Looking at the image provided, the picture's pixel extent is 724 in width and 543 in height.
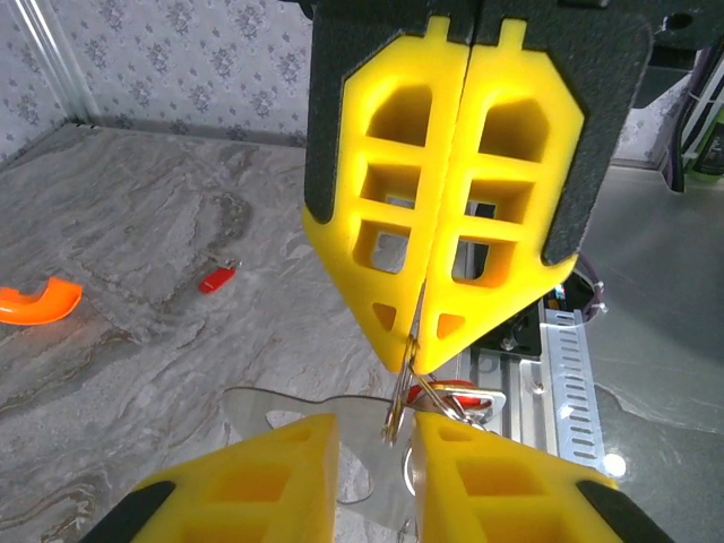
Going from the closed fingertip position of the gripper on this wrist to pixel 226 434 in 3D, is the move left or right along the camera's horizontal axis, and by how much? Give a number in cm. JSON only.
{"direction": "left", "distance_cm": 12.5}

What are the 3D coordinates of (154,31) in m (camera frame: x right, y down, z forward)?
(-0.346, -0.392, 0.713)

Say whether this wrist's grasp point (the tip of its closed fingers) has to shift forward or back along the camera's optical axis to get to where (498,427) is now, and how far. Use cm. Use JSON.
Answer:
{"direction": "forward", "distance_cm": 30.3}

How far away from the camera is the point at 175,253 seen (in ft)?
1.798

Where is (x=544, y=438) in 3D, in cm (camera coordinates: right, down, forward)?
(15.6, 14.6, 38.9)

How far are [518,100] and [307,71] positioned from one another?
71.6cm

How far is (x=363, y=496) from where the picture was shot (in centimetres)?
35.3

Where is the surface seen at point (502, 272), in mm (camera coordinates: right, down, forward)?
(25, 0, 83)

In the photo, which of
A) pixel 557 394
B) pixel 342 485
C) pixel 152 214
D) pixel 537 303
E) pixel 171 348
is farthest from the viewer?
pixel 152 214

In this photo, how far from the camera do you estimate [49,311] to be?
1.520 ft

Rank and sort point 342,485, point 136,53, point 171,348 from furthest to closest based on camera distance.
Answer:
point 136,53 > point 171,348 > point 342,485

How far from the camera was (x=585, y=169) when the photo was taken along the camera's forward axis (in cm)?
7.2

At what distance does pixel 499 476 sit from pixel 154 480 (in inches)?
2.10

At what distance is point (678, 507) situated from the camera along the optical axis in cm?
35.0

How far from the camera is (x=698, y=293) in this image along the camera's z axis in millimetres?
505

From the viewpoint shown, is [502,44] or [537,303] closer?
[502,44]

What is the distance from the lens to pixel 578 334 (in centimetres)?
46.7

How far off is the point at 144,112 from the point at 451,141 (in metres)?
0.911

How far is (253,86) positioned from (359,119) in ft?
2.480

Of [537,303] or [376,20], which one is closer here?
[376,20]

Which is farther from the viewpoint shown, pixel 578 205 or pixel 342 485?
pixel 342 485

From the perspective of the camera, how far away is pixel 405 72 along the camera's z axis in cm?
7.2

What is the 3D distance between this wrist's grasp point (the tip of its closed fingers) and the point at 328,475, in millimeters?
23

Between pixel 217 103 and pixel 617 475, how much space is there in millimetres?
788

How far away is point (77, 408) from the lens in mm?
405

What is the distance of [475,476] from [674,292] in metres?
0.550

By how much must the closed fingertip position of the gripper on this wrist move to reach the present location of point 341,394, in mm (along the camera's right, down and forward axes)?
(-26, 80, 326)
